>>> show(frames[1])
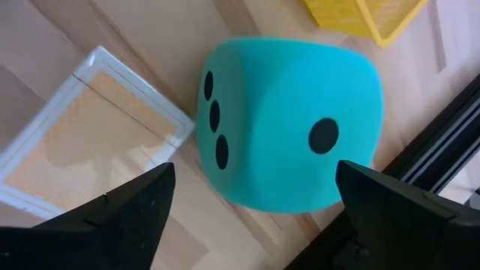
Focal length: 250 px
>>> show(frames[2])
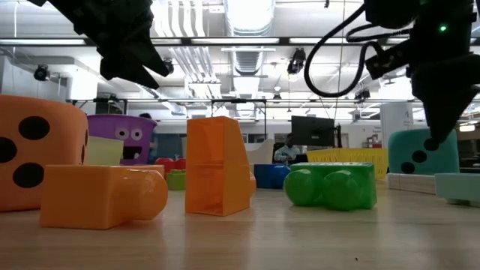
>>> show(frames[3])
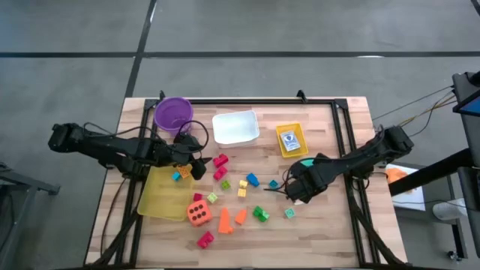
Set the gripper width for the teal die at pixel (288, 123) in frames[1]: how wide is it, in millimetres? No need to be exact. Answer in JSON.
{"answer_mm": 104}
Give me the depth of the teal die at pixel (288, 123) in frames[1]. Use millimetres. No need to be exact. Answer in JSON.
{"answer_mm": 103}
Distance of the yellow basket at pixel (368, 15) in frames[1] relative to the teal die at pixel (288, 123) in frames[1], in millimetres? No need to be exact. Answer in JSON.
{"answer_mm": 83}
